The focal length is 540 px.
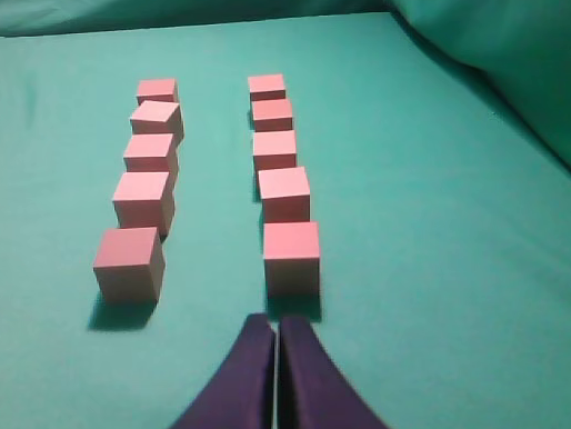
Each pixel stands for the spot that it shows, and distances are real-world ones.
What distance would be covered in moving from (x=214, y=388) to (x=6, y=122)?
1.440 feet

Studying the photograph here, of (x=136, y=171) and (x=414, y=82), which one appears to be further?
(x=414, y=82)

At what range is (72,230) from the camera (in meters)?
0.341

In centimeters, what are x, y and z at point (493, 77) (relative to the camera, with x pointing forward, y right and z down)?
(44.5, 16.9, -11.2)

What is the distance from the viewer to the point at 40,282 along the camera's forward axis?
1.009 feet

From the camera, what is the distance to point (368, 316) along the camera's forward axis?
28.4cm

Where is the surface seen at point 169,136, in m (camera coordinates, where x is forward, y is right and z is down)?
(0.389, -0.084, -0.056)

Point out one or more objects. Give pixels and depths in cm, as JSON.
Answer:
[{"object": "green table", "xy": [451, 278], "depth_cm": 30.3}]

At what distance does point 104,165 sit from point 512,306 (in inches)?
11.17

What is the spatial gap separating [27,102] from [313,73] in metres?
0.259

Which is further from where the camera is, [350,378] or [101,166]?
[101,166]

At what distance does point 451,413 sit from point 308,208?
143mm

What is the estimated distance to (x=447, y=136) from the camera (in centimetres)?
41.5

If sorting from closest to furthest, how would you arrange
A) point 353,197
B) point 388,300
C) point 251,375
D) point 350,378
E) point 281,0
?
point 251,375 → point 350,378 → point 388,300 → point 353,197 → point 281,0

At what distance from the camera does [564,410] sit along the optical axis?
0.798 ft

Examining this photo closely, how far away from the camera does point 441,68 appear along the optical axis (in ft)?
1.665

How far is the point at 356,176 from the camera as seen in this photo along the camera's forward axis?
37.8cm

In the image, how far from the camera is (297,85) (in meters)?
0.493
